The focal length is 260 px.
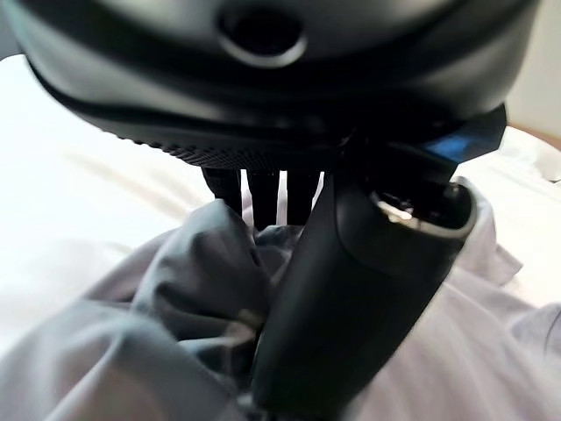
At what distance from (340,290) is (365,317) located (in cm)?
1.0

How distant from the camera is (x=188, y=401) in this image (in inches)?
4.11

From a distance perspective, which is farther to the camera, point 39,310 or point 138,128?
point 39,310

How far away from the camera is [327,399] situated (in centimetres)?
9.3

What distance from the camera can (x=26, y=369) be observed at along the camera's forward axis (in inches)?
4.59

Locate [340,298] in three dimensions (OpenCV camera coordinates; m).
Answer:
(0.012, 0.019, 0.064)

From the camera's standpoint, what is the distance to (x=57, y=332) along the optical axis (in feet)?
0.407

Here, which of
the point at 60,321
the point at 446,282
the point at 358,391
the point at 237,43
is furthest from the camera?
the point at 446,282

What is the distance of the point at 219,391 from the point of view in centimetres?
10.5

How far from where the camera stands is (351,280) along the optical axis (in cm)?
6.2

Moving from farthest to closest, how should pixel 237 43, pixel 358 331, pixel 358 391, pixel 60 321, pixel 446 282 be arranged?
1. pixel 446 282
2. pixel 60 321
3. pixel 358 391
4. pixel 358 331
5. pixel 237 43

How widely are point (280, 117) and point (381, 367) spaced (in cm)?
7.5

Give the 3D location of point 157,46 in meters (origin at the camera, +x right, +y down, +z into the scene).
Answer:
(-0.024, -0.031, 0.047)

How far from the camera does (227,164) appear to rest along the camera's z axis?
75 mm

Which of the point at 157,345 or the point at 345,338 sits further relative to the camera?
the point at 157,345

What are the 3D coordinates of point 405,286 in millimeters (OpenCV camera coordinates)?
(26, 15, 61)

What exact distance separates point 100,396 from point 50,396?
1.20 inches

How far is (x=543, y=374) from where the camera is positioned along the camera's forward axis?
0.144 meters

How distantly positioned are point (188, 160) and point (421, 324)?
15.8 cm

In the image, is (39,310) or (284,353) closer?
(284,353)

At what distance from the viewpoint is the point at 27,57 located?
0.050 m

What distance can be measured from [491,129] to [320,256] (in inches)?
1.95
